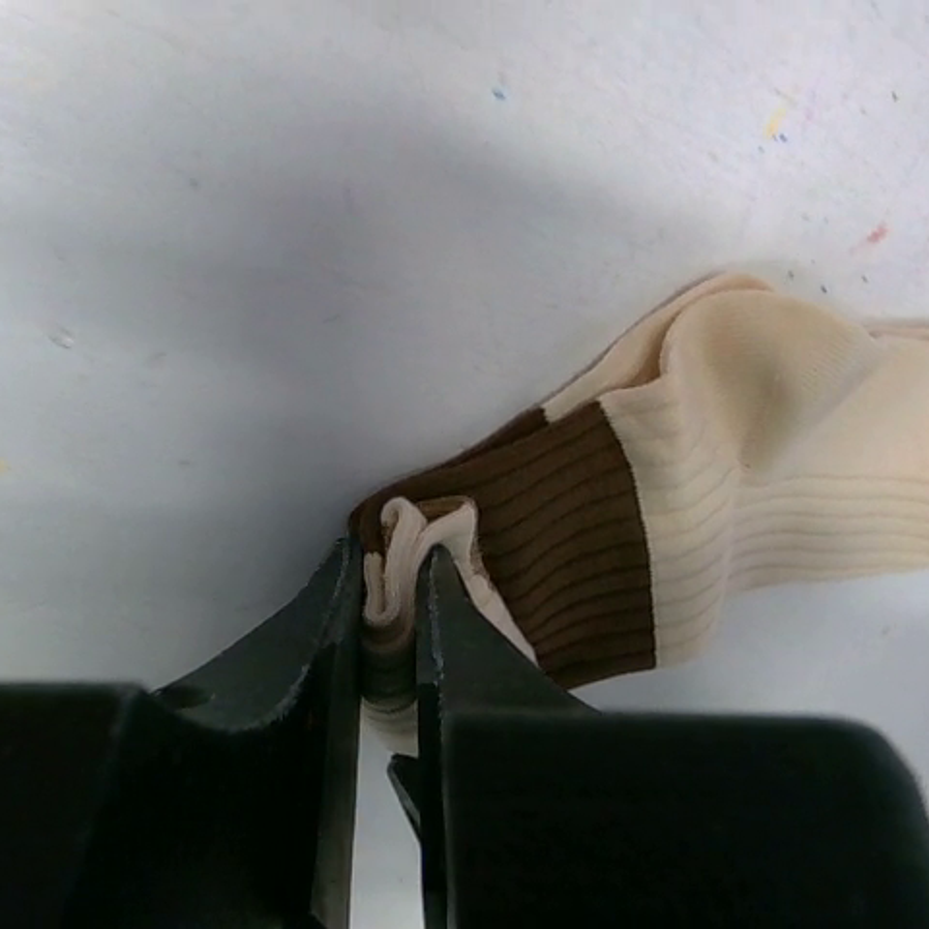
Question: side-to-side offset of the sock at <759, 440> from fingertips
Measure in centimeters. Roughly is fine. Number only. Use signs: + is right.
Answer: 8

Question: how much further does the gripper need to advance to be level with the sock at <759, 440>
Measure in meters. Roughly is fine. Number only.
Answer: 0.04

